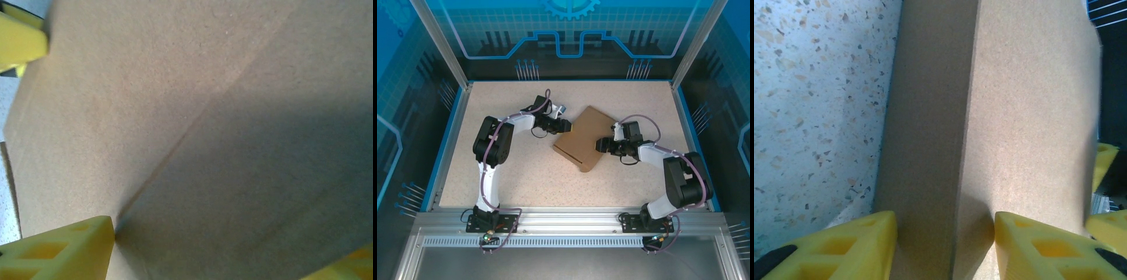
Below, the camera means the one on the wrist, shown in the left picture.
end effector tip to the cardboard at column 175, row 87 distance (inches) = 2
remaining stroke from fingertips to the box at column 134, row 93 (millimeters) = 27
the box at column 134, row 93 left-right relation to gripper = left
